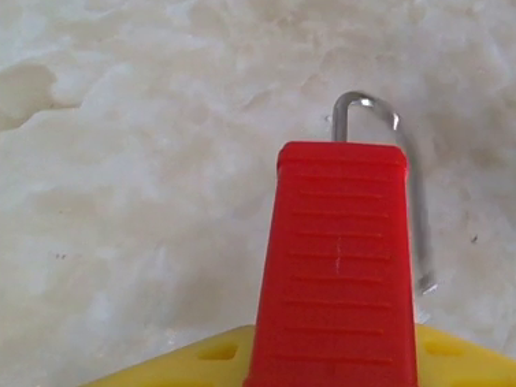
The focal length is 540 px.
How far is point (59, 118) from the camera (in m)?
0.229
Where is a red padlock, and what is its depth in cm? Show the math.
Pixel: (334, 289)
Edges: (261, 286), (410, 284)
Size in the image = √((410 − 261)² + (286 − 284)²) = 149 px
Physical size ≈ 1.9 cm
Distance = focal length × physical size / size in the image = 540 × 1.9 / 149 = 6.9 cm
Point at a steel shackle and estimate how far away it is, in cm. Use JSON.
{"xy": [367, 104], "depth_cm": 32.8}
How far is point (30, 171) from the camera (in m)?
0.214
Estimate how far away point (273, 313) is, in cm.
6.7
